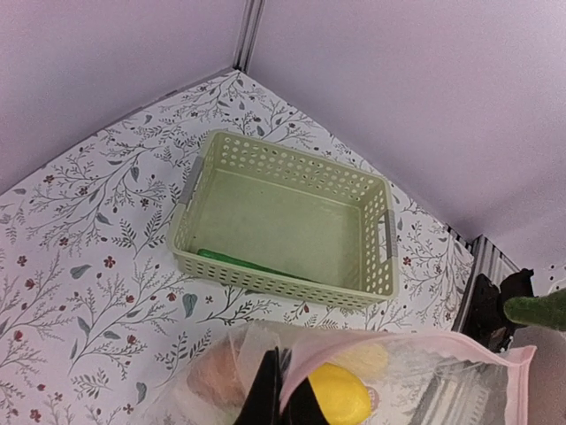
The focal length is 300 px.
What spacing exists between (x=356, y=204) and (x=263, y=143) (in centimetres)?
19.8

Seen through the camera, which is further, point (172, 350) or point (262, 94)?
point (262, 94)

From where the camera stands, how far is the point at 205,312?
1.196ft

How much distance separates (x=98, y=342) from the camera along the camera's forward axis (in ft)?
0.989

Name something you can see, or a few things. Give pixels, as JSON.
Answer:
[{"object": "pink zipper", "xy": [424, 348]}]

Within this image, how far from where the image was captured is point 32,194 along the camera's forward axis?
0.372 metres

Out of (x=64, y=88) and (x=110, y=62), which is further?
(x=110, y=62)

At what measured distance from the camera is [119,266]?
36.3cm

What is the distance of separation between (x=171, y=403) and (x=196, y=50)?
634mm

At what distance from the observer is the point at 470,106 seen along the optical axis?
470mm

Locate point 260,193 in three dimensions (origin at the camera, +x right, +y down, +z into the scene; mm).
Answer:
(-32, -25, 488)

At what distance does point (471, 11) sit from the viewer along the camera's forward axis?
366 millimetres

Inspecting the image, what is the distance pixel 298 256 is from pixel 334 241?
71 millimetres

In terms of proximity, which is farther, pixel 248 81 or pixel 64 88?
pixel 248 81

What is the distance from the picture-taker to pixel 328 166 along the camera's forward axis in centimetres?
46.7

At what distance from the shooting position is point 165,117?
0.535 metres

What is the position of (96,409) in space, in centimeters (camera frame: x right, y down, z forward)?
(-21.6, 23.7, 25.6)

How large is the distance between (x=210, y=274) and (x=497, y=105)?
0.564 m
